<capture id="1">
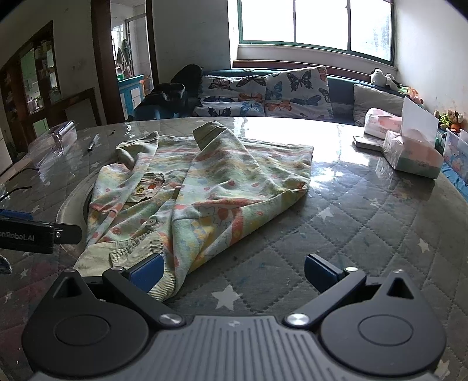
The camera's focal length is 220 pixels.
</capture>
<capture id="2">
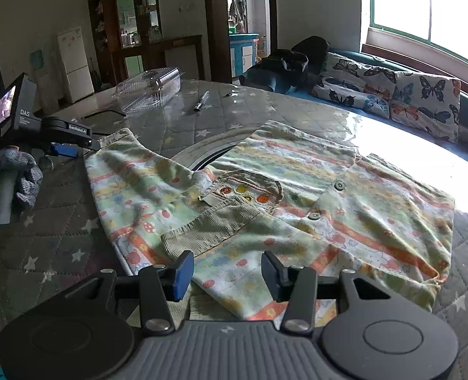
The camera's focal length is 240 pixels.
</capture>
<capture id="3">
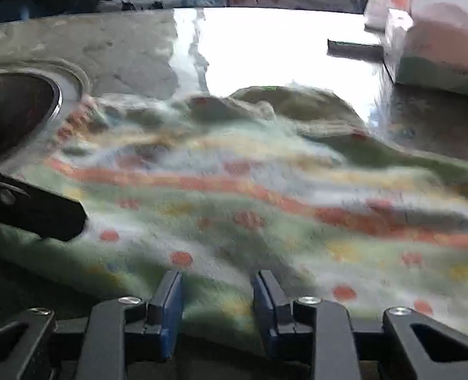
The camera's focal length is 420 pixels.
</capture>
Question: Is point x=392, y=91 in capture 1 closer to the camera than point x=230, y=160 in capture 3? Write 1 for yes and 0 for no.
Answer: 0

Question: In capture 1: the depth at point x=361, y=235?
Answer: approx. 0.21 m

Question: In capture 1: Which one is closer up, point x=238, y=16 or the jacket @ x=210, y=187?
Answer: the jacket @ x=210, y=187

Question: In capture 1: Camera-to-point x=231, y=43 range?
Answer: approx. 1.72 m

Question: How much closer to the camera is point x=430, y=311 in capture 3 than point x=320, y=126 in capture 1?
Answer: 0.34 m

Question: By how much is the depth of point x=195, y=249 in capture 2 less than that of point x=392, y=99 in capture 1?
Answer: 1.20 m

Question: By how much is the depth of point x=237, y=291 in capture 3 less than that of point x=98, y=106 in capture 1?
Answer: 1.99 m

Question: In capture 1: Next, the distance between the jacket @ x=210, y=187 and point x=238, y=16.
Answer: approx. 2.80 m

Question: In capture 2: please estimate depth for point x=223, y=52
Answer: approx. 2.41 m

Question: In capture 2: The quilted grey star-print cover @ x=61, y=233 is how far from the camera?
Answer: approx. 0.23 m

